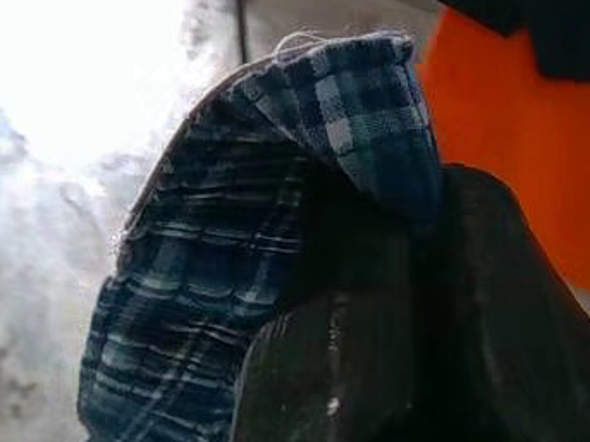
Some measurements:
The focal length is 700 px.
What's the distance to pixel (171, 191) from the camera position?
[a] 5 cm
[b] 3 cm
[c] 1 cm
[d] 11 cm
d
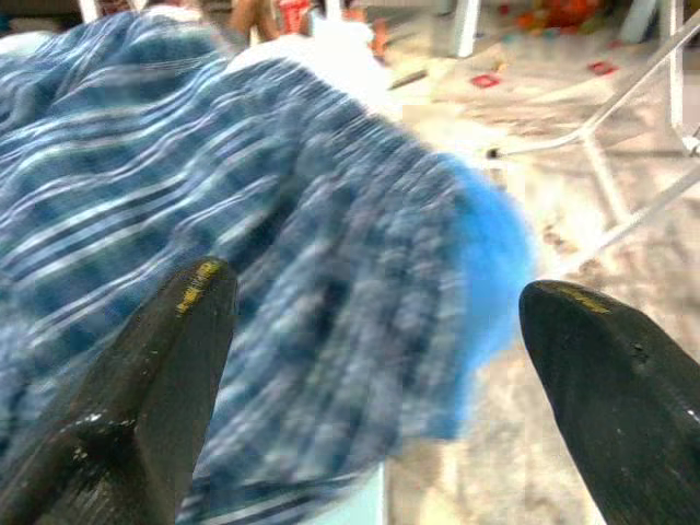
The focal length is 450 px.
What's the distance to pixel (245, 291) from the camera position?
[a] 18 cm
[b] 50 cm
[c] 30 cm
a
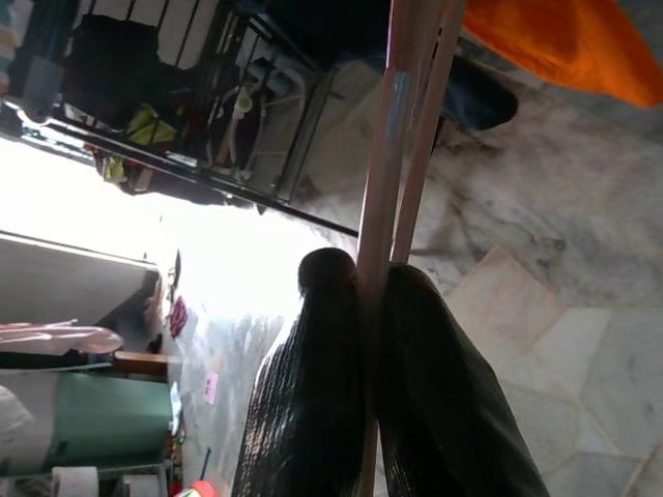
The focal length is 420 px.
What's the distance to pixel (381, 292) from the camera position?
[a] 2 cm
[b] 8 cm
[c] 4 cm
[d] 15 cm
b
